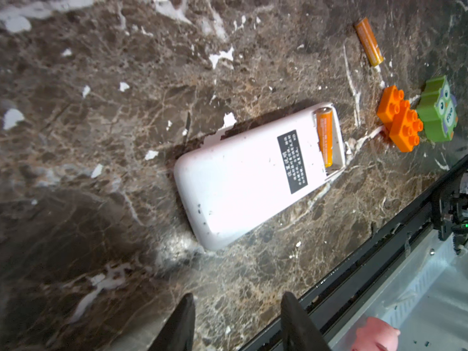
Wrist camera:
how far forward must the claw go to be level with the green toy at x=436, y=112
A) 315 millimetres
B) 197 millimetres
-> B
Give me the in-plane correction for aiming the gripper at the green toy at x=436, y=112.
A) left: 244 millimetres; down: 44 millimetres
B) right: 244 millimetres; up: 44 millimetres
C) left: 244 millimetres; up: 44 millimetres
D) right: 244 millimetres; down: 44 millimetres
-> B
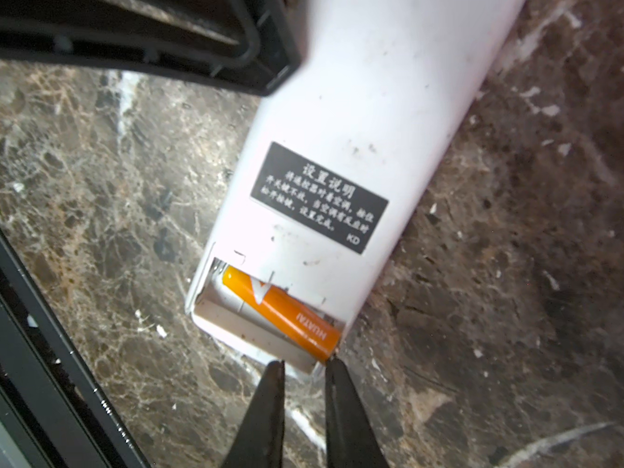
how far forward must the claw go to be level with the label at x=310, y=194
-> 21 millimetres
Give me the in-plane correction for aiming the gripper at the label at x=310, y=194.
A) right: 4 millimetres; up: 47 millimetres
B) right: 4 millimetres; down: 47 millimetres
-> A
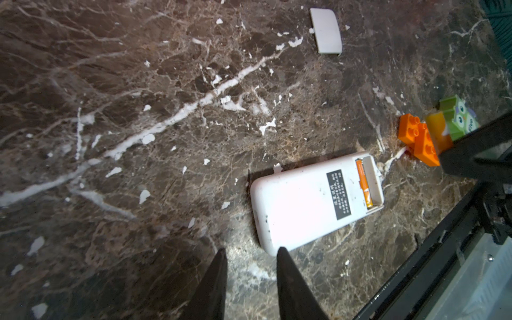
how far forward must the claw go to be level with the black label at x=335, y=177
A) 106 millimetres
B) 42 millimetres
C) 67 millimetres
D) 26 millimetres
-> C
Give me the in-plane correction for aiming the gripper at the black label at x=335, y=177.
A) left: 74 millimetres; up: 3 millimetres
B) right: 74 millimetres; up: 3 millimetres
-> B
